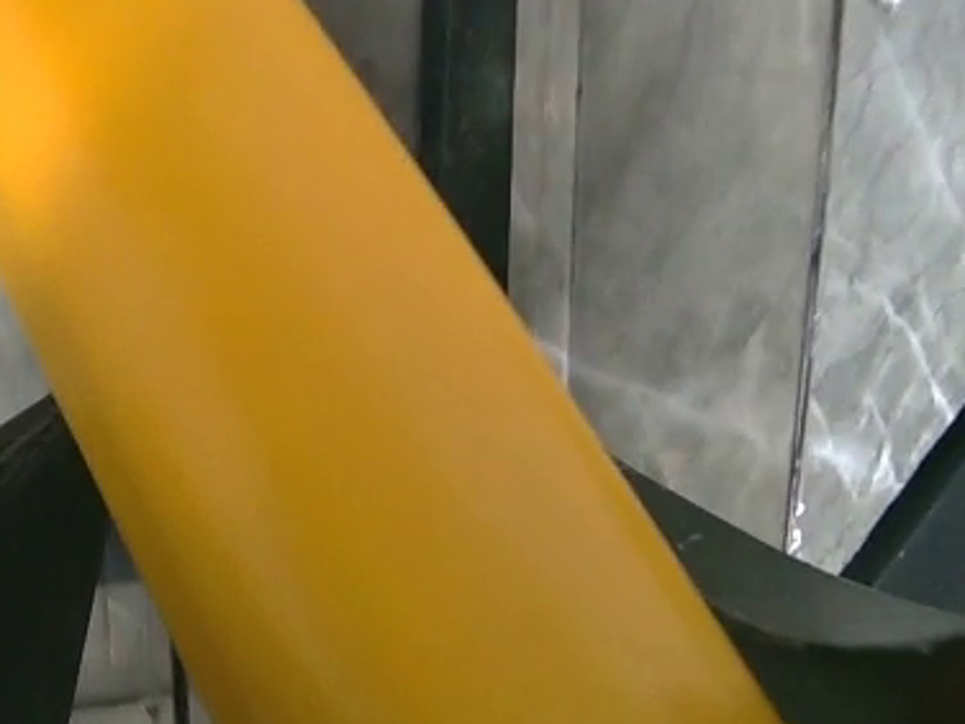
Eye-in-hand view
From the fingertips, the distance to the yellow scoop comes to 75 mm.
